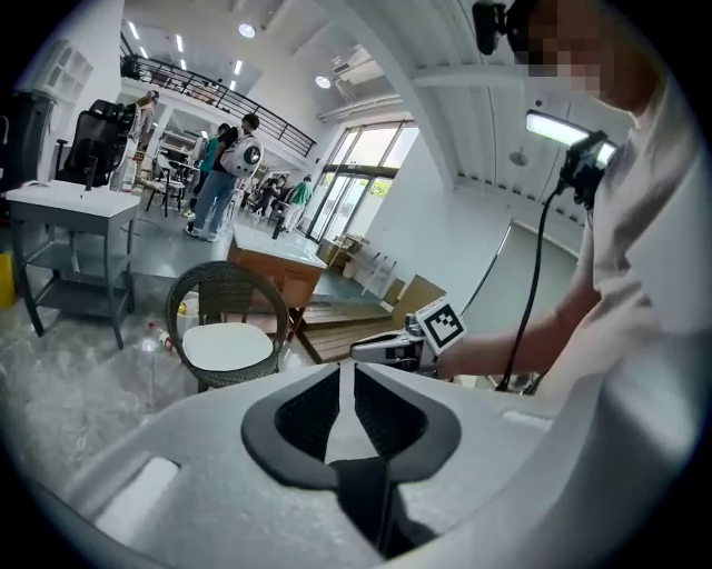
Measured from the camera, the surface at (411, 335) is 0.9 feet away.
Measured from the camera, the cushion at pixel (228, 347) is 2.1 feet away.
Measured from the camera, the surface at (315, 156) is 18.0 feet away.
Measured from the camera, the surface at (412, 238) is 9.9 feet away.
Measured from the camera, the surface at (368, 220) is 13.4 feet away.
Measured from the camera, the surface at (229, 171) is 4.2 feet away.
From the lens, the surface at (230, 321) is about 2.7 feet away.
